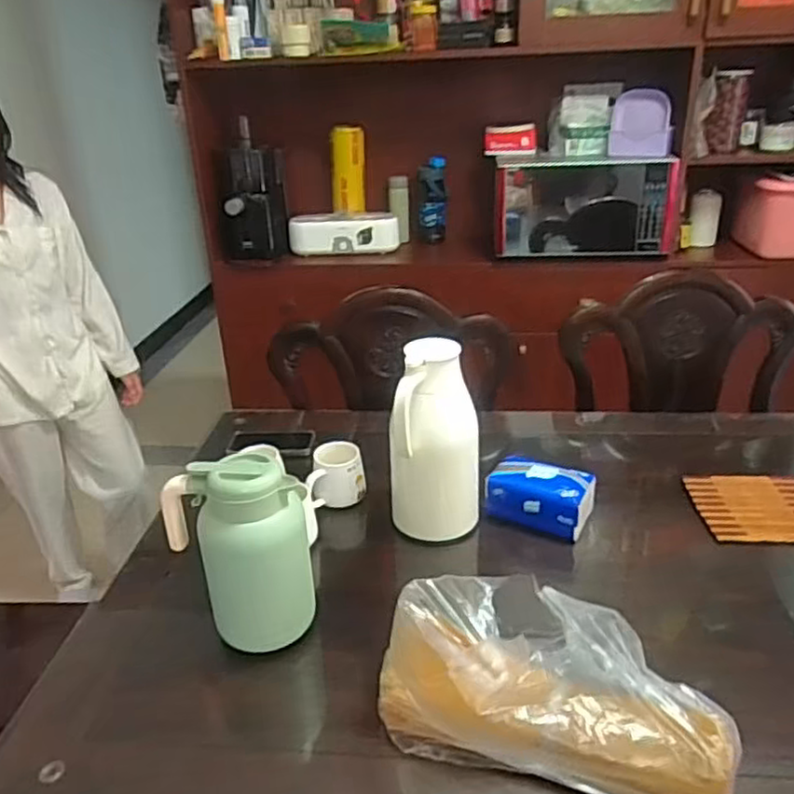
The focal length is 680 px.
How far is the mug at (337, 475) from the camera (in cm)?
116.6
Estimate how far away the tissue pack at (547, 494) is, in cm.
112.4
